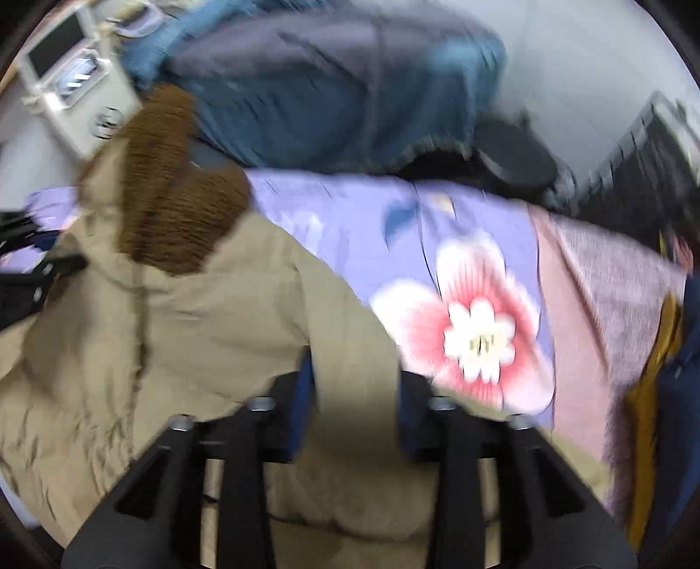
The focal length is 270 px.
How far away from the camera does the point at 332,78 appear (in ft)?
1.436

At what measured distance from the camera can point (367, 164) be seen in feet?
2.197

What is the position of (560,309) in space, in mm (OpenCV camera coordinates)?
(206, 25, 205)

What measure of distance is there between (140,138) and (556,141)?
3.945 ft

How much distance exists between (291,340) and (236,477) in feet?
0.330

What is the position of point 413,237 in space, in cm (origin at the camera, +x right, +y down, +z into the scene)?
(5.8, -4.2, 24.1)

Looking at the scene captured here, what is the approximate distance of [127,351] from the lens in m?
0.138

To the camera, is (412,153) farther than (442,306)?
Yes

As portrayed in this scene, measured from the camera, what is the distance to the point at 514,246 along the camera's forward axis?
22.7 centimetres

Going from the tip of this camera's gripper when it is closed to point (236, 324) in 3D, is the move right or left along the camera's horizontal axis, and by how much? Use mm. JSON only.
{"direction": "left", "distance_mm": 67}

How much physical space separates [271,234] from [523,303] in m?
0.219

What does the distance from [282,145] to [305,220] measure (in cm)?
72.5

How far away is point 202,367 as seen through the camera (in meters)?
0.142

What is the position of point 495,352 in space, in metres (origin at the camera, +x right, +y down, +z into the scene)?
(0.121, 0.056, 0.195)

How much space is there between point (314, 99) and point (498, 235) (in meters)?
0.536

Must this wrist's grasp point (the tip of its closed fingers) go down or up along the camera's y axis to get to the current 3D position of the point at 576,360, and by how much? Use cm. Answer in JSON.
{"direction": "down", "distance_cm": 3.7}

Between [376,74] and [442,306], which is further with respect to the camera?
[376,74]

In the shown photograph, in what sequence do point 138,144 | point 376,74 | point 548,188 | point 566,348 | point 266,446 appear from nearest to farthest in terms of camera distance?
point 266,446
point 138,144
point 566,348
point 376,74
point 548,188

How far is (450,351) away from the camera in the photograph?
0.199 m

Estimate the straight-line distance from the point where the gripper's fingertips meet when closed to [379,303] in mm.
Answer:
93

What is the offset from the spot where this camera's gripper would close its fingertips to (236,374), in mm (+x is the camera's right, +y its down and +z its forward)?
(-67, 17, 13)

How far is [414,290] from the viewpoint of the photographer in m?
0.221

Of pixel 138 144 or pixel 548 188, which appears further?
pixel 548 188

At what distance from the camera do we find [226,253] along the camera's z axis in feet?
0.564

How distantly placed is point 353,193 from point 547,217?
0.748 ft

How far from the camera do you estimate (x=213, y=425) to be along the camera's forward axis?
0.067 metres

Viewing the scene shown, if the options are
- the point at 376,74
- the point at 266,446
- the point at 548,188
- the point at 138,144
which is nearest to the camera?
the point at 266,446
